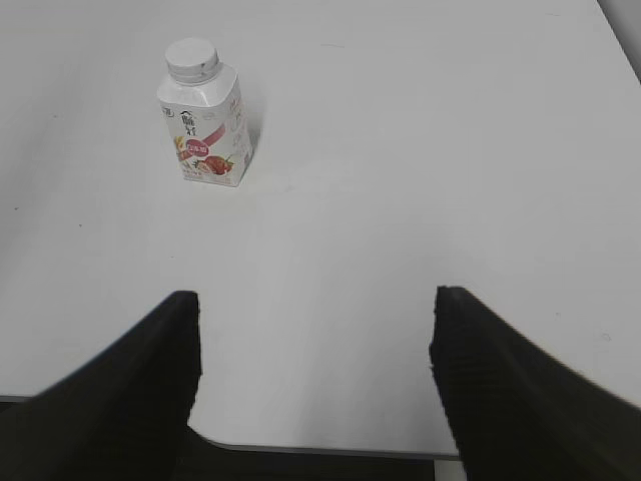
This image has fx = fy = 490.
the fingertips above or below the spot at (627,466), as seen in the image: Above.
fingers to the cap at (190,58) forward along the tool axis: 287 mm.
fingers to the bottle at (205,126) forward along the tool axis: 295 mm.
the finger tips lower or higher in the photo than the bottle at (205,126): Lower.
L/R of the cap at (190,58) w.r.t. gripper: Left.
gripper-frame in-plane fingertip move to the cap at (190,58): Left by 89 mm and up by 32 mm.
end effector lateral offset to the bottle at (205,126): Left by 85 mm.
